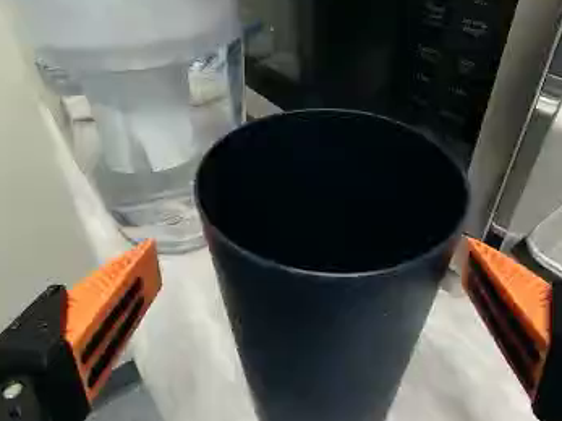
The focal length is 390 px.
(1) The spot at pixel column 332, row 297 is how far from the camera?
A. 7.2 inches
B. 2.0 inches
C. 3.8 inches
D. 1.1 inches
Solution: C
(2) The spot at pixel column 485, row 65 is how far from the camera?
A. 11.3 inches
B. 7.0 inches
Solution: B
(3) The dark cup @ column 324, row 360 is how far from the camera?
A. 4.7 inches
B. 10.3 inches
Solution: A
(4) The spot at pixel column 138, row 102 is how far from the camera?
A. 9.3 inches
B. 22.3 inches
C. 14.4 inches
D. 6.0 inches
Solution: A
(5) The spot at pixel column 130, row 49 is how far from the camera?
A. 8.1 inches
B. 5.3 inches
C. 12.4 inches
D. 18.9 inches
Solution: A
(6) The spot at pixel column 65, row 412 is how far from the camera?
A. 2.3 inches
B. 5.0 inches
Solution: B
